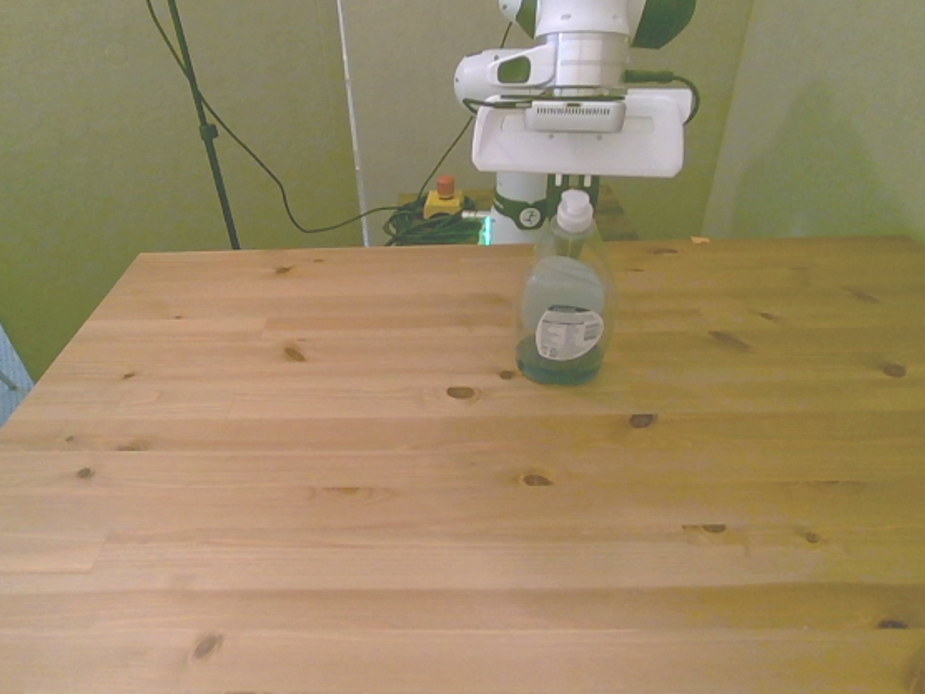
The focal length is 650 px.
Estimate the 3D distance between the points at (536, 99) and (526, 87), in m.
0.01
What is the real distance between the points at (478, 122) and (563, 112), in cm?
8.1
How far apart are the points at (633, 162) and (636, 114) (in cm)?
4.3
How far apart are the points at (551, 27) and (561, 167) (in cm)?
12.5
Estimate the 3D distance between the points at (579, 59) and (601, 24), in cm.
3.3
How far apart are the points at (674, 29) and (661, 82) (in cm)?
10.1
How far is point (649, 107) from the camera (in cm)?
59.1
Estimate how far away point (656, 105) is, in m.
0.59
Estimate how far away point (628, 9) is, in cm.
58.2
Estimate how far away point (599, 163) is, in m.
0.62
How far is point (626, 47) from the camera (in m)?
0.58
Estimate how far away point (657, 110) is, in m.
0.59
